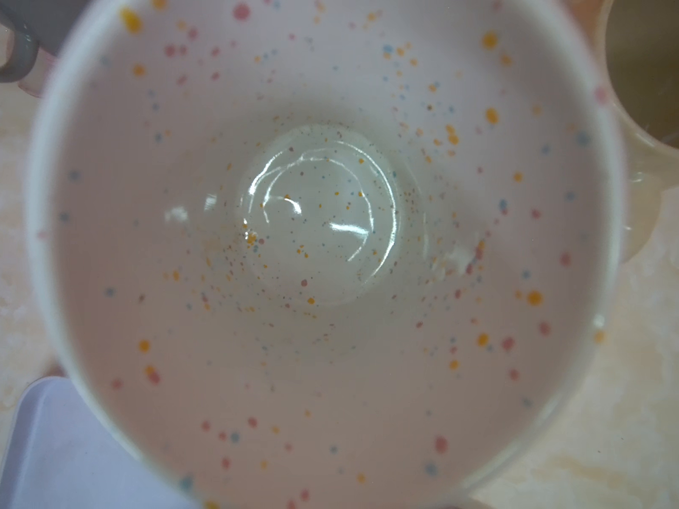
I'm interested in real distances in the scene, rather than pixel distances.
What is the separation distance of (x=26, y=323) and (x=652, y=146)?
1.294 feet

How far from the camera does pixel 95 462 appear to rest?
0.711 feet

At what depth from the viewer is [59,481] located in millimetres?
217

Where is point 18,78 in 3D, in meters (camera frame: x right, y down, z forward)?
(-0.209, -0.107, 0.166)

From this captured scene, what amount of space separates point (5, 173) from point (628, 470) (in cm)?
51.0

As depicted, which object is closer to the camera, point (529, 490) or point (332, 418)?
point (332, 418)

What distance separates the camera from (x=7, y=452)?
0.206 meters

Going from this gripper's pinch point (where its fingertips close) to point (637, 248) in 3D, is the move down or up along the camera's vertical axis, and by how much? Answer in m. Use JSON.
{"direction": "up", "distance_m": 0.051}

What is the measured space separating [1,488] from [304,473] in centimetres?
32.0

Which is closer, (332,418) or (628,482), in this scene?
(332,418)

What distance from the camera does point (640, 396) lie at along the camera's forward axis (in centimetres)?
21.8

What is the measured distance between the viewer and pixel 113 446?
0.216 m

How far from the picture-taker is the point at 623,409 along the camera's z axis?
21.9 cm

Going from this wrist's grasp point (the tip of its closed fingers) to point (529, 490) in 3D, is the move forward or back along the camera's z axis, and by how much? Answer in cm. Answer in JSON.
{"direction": "forward", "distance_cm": 12.6}

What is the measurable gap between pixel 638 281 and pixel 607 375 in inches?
2.56

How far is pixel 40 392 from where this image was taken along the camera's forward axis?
0.686 ft

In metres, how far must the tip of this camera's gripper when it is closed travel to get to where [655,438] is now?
0.267

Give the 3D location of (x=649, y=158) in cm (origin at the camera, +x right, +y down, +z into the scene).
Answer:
(12.3, -3.6, 12.2)

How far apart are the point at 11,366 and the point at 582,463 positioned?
43.9cm

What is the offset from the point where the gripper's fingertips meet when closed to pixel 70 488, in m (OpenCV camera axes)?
(-0.206, 0.126, 0.122)

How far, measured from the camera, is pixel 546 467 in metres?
0.221

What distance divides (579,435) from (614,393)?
0.119 feet

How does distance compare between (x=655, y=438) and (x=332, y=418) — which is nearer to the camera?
(x=332, y=418)

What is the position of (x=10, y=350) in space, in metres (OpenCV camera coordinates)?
(-0.266, 0.073, 0.214)

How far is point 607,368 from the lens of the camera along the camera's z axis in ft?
0.712
